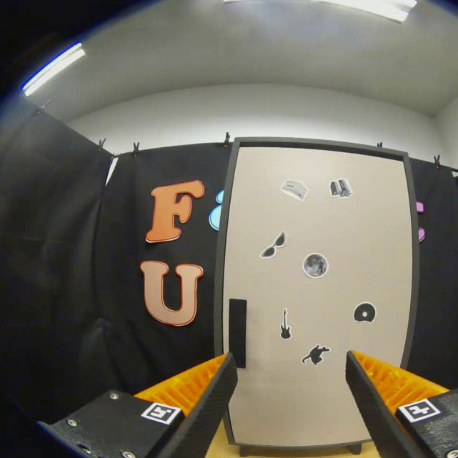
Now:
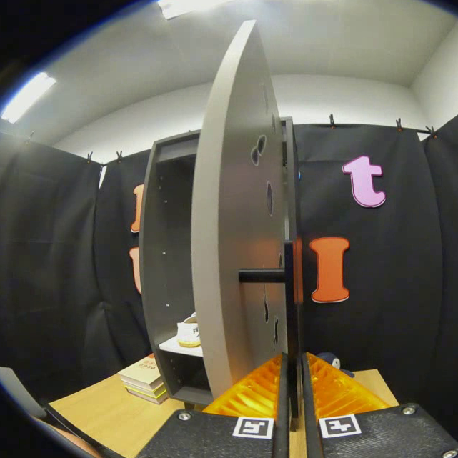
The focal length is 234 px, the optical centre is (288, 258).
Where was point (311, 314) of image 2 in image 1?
hidden
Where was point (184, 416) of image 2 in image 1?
on the gripper
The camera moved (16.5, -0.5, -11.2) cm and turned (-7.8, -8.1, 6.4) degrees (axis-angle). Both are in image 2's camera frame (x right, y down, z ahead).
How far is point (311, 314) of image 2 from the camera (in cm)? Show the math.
Match in image 1: hidden, so can't triangulate
Depth ≈ 61.3 cm
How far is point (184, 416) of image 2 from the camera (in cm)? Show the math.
Match in image 1: it moves with the camera, so can't triangulate
Depth ≈ 5.9 cm
